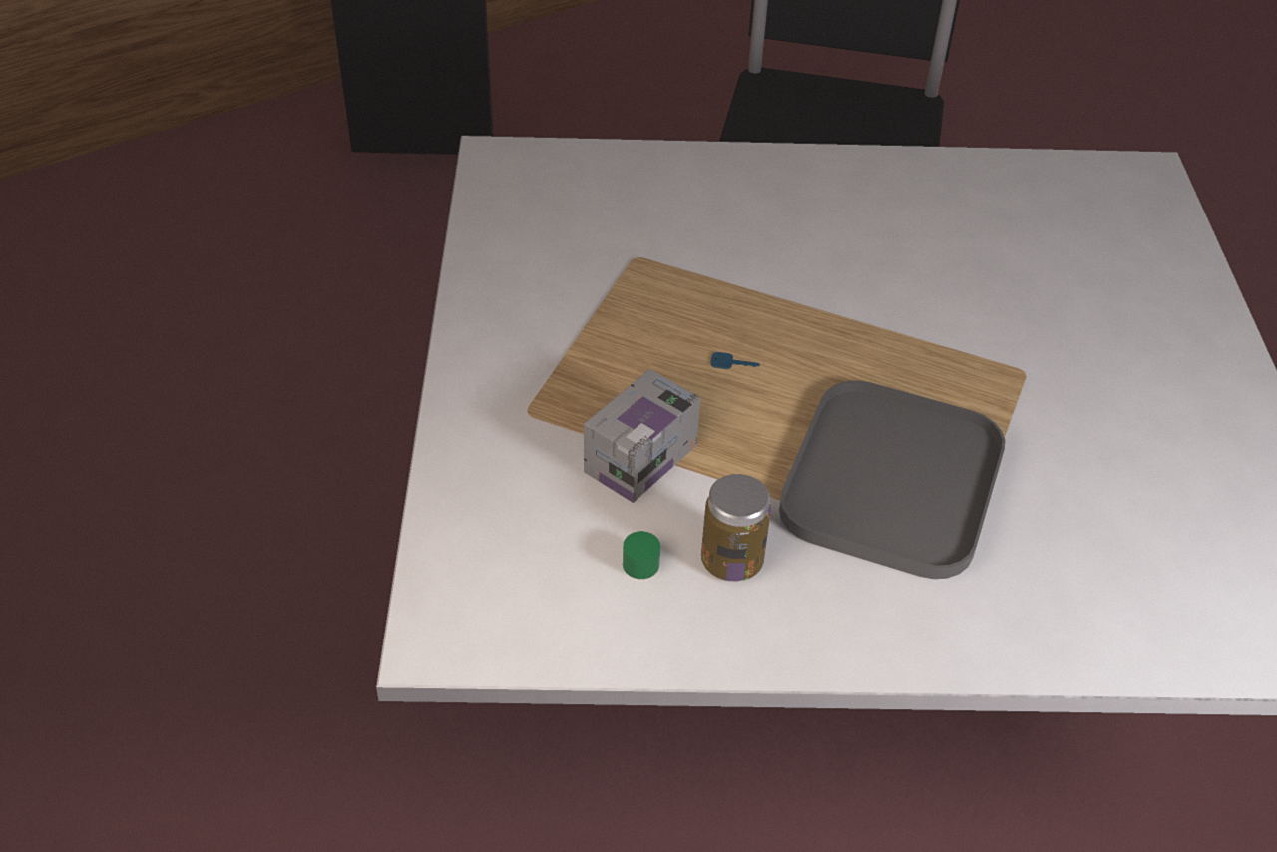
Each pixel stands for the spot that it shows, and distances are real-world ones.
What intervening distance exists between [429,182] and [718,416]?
206.0 cm

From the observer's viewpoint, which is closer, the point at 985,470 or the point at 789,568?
the point at 789,568

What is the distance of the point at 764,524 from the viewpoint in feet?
4.782

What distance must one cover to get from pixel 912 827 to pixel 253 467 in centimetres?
144.4

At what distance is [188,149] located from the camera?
142.78 inches

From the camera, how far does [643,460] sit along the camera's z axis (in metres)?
1.551

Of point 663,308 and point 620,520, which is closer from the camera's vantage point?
point 620,520

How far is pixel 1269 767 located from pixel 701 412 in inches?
54.83

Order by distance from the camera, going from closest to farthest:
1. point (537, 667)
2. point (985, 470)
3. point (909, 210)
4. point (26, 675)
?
point (537, 667) → point (985, 470) → point (909, 210) → point (26, 675)

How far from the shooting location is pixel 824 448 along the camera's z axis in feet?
5.397

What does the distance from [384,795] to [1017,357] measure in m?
1.271

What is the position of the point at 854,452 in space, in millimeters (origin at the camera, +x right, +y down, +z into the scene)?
(247, 30, 1642)

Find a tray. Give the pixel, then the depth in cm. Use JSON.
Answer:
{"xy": [893, 479], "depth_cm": 161.4}

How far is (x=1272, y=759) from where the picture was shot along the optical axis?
2457 millimetres

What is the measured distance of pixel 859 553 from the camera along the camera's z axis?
5.022 ft

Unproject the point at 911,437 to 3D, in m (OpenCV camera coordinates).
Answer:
(0.316, 0.013, 1.661)

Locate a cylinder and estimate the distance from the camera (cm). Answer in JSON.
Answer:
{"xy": [640, 555], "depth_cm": 149.3}

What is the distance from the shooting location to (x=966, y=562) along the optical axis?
1.518 metres

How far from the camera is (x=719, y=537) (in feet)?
4.798
